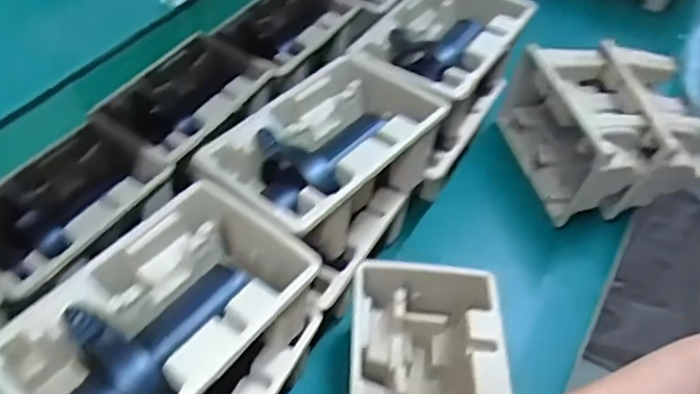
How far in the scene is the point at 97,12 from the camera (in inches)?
43.48

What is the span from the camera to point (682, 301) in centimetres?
123.0

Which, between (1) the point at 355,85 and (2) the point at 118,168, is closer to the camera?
(1) the point at 355,85

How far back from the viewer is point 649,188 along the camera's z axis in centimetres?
75.2

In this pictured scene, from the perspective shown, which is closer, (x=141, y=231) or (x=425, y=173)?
(x=141, y=231)

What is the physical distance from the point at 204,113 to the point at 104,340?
396mm

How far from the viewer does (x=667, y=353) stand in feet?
1.247

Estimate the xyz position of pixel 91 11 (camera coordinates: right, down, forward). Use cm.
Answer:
(-51.6, -37.1, 111.1)

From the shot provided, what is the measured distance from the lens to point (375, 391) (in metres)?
0.509

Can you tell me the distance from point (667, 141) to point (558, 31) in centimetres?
56.7

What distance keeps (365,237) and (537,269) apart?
0.262 metres

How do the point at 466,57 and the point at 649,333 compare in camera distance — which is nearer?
the point at 466,57

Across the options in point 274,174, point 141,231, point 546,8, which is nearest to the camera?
point 141,231

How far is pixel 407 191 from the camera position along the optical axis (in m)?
0.657

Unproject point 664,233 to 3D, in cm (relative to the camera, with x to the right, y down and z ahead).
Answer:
(59.7, 7.0, 111.4)

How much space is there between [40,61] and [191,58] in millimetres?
515

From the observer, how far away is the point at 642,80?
81.0cm

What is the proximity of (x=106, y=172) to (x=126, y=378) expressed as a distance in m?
0.375

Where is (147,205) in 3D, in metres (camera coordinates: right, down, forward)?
(-0.247, 0.010, 0.676)

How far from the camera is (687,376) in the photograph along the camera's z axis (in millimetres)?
363

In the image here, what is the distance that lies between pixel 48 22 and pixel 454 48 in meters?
0.907

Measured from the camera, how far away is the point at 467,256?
737 mm

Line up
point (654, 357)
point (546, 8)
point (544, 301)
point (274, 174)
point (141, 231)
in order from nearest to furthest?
point (654, 357)
point (141, 231)
point (274, 174)
point (544, 301)
point (546, 8)
